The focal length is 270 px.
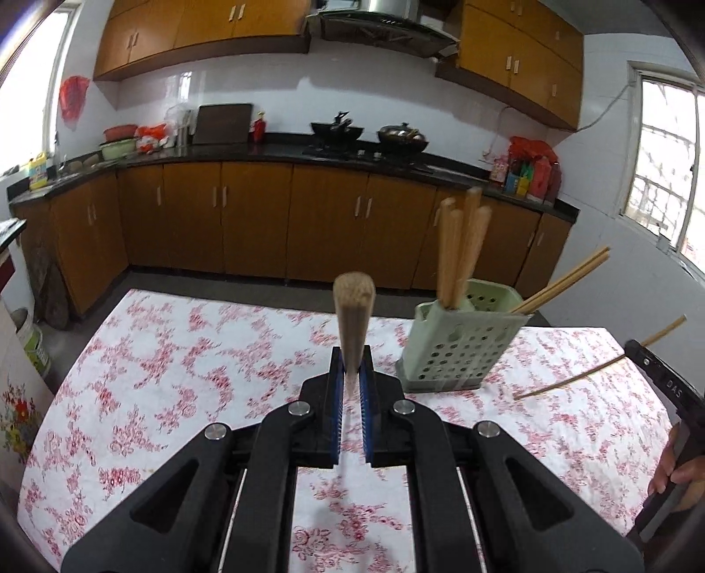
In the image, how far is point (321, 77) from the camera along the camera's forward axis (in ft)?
4.633

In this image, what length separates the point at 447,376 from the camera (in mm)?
324

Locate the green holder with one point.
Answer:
(458, 348)

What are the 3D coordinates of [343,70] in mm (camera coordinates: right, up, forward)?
(-56, 1443, 1393)

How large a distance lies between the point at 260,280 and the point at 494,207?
1.481 m

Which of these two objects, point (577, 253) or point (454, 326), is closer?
point (454, 326)

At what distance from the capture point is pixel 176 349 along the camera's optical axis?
1.036 ft

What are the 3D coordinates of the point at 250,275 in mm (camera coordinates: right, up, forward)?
(-605, 67, 1539)

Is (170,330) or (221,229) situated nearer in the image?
(170,330)

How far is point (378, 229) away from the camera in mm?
1448

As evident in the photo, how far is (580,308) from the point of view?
55.24 inches

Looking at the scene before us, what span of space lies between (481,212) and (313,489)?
27.9 cm

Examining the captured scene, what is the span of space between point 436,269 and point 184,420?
1.577 metres

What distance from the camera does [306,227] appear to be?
1410 millimetres

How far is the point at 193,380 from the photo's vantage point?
283mm

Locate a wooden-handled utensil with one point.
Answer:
(354, 318)

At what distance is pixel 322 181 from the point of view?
1.283 meters

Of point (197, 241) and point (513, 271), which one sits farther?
point (513, 271)

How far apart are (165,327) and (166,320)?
0.60 inches
